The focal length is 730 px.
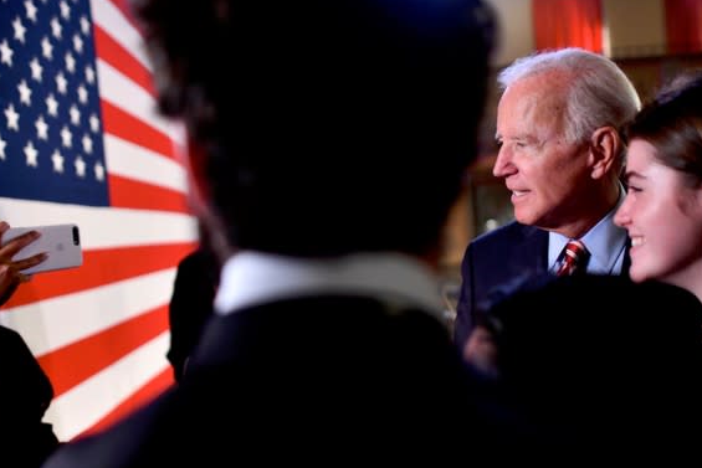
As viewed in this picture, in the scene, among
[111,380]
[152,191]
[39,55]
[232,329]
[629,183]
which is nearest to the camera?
[232,329]

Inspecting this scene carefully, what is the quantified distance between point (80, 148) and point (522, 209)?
185 cm

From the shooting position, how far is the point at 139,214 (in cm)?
377

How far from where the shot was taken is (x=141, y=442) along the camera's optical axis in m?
0.45

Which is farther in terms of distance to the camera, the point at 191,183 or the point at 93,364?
the point at 93,364

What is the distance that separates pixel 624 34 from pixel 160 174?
8.79m

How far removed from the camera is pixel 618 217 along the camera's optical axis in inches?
57.0

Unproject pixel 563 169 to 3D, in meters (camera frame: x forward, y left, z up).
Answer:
(1.88, -0.54, 0.16)

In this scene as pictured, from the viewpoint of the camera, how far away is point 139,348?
364cm

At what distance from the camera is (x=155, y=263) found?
13.2ft

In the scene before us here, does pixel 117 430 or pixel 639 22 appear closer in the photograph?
pixel 117 430

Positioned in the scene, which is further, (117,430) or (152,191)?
(152,191)

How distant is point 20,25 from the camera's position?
8.26 feet

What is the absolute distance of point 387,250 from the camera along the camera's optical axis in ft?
1.64

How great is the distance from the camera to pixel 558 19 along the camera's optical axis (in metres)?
10.8

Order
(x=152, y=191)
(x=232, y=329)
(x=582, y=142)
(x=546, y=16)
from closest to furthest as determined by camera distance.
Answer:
(x=232, y=329)
(x=582, y=142)
(x=152, y=191)
(x=546, y=16)

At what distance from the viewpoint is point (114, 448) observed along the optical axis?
457 millimetres

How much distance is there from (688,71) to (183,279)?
6.62 ft

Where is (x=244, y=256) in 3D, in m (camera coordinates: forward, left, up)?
(0.50, 0.07, -0.02)

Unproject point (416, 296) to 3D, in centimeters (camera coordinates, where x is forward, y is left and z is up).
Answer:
(48, -4, -4)

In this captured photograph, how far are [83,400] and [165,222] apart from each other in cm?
161

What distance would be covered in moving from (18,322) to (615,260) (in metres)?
1.80

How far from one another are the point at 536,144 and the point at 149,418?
1628 millimetres
